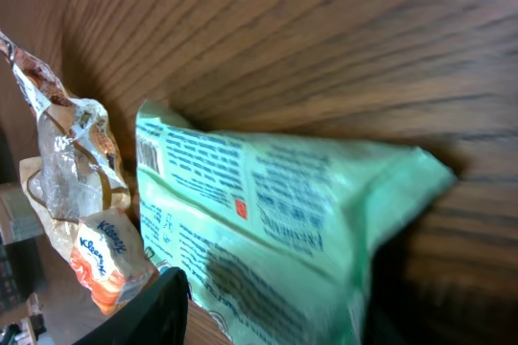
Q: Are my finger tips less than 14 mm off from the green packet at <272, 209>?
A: No
